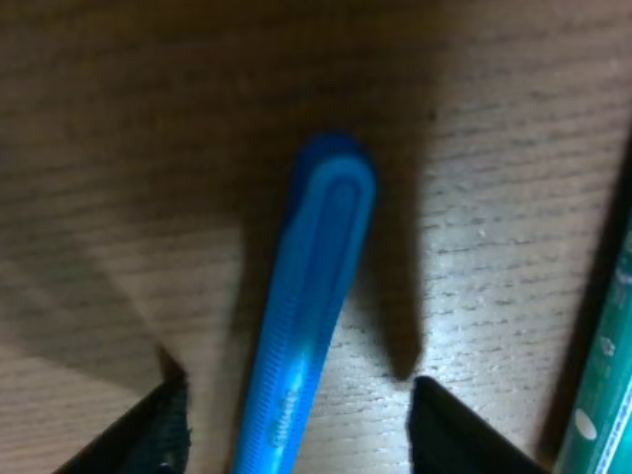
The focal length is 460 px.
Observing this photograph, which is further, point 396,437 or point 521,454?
point 396,437

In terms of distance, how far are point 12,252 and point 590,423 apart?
0.111 metres

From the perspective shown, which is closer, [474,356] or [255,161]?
[255,161]

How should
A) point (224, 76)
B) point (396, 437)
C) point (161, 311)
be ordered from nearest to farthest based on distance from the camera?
point (224, 76)
point (161, 311)
point (396, 437)

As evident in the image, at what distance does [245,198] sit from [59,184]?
1.03 inches

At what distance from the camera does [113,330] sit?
80 mm

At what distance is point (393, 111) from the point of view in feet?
0.206

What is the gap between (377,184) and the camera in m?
0.069

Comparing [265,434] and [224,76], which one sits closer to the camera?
[224,76]

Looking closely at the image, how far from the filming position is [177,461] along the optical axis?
0.284 feet

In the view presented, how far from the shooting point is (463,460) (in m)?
0.066

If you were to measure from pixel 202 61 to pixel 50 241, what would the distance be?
0.037 m

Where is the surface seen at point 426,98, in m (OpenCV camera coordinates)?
(0.015, -0.018, 0.062)

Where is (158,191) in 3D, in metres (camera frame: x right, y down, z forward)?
(-0.023, -0.007, 0.065)

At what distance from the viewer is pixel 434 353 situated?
0.307ft

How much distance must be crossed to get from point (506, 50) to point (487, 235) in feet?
0.096

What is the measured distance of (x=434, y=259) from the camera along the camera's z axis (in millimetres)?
79

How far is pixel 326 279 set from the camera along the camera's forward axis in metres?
0.069

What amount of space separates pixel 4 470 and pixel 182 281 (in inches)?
2.90

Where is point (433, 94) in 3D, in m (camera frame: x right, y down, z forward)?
(0.015, -0.019, 0.062)

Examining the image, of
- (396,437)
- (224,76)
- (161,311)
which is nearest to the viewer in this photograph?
(224,76)

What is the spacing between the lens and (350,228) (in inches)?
2.56

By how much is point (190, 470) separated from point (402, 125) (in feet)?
0.313
